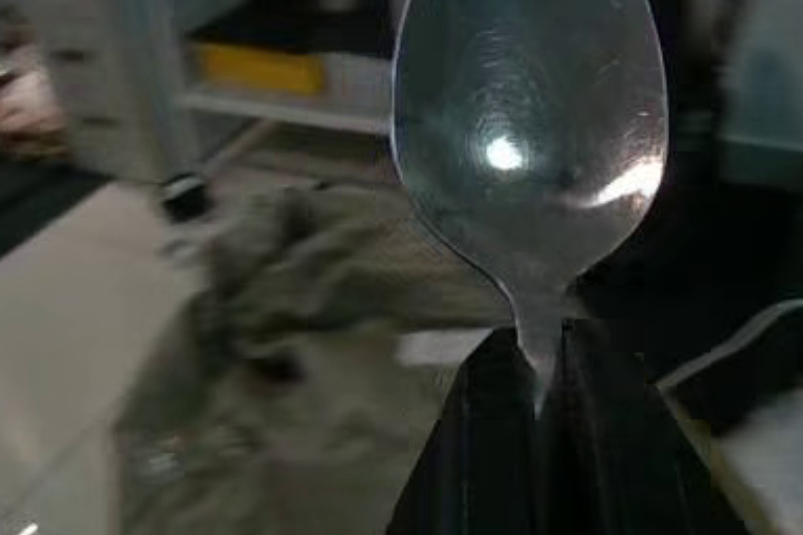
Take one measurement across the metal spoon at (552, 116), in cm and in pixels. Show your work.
Actual size ≈ 4.1 cm
Edges: (391, 116), (667, 116)
Size in pixels = 667 - 391 = 276 px
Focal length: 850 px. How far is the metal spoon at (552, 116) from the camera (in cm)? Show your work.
Depth = focal length × actual size / size in pixels = 850 × 4.1 / 276 = 12.6 cm
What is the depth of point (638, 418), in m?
0.081
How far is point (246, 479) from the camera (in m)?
0.594
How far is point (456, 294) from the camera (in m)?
0.641
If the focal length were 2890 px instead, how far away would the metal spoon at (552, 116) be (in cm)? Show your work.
Depth = focal length × actual size / size in pixels = 2890 × 4.1 / 276 = 42.9 cm
